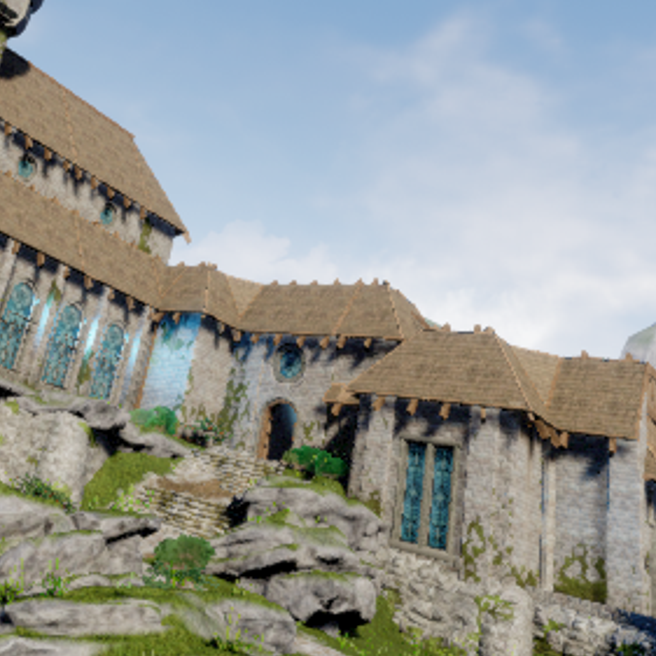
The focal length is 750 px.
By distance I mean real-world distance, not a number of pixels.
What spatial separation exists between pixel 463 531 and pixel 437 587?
1.99 m

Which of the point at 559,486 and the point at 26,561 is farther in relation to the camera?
the point at 559,486

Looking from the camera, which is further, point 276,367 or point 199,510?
point 276,367

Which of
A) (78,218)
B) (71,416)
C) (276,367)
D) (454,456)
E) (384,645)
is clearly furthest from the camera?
(276,367)

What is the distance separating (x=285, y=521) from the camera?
25635 millimetres

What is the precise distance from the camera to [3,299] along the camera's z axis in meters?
30.3

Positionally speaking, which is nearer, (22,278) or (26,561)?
(26,561)

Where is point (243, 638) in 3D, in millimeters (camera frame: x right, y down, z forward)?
(-1820, 5863, 16053)

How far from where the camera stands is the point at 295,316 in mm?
38458

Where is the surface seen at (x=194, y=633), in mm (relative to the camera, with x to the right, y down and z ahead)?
(-2588, 5462, 14913)

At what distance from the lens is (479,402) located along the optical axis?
29.2m

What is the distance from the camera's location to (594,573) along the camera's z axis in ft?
97.5

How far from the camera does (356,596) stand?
2364 cm

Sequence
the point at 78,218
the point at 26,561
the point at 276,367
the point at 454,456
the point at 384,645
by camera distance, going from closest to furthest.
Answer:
the point at 26,561 → the point at 384,645 → the point at 454,456 → the point at 78,218 → the point at 276,367

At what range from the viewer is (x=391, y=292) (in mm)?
37847

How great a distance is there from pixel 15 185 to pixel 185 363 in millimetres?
11895

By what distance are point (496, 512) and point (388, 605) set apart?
15.8 ft

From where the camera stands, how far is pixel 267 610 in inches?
649

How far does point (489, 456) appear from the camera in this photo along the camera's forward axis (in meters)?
28.9

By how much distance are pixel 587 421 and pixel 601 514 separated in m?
3.05

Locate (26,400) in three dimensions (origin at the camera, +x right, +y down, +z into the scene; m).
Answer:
(-11.63, 2.87, 28.31)

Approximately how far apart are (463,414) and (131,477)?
1259 centimetres

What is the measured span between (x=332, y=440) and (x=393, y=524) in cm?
627
